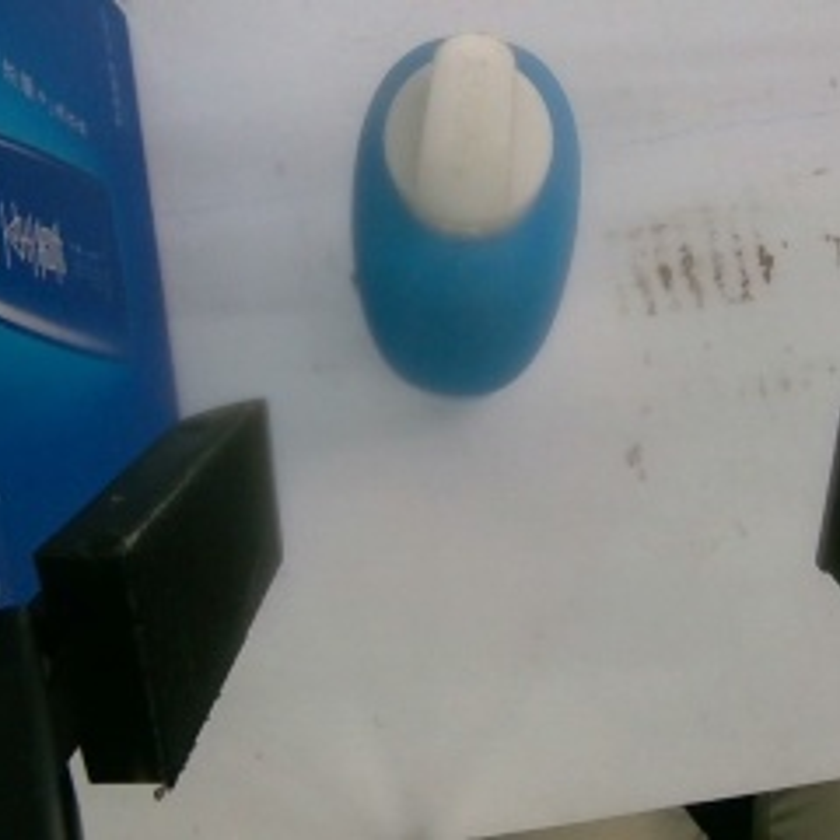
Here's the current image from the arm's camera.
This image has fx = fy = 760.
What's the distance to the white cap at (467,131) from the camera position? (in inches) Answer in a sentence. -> It's 5.5 inches away.
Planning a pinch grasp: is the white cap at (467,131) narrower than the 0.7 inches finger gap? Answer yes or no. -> No.
